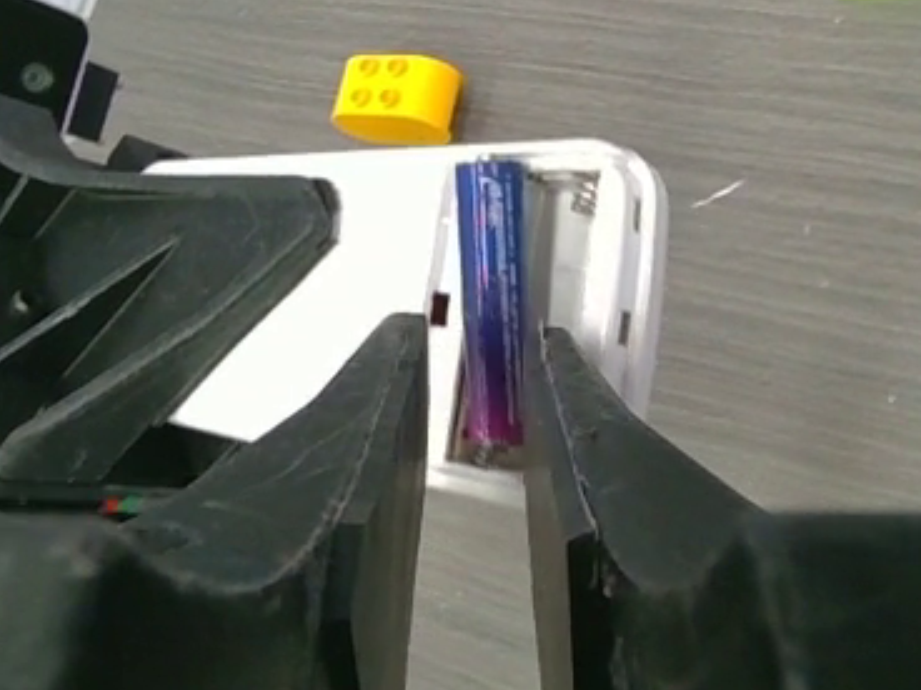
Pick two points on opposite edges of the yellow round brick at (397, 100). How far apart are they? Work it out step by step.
True span: about 5.9 cm
Endpoints: (336, 100), (456, 100)
Span in the image = 456 - 336 = 120 px
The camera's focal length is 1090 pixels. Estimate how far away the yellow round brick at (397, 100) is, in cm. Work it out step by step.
Depth = focal length * true span / span in the image = 1090 * 5.9 / 120 = 53.6 cm
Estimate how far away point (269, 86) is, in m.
0.60
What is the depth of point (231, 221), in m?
0.20
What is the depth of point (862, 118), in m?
0.46
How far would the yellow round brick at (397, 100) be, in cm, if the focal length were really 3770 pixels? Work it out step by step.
Depth = focal length * true span / span in the image = 3770 * 5.9 / 120 = 185.4 cm
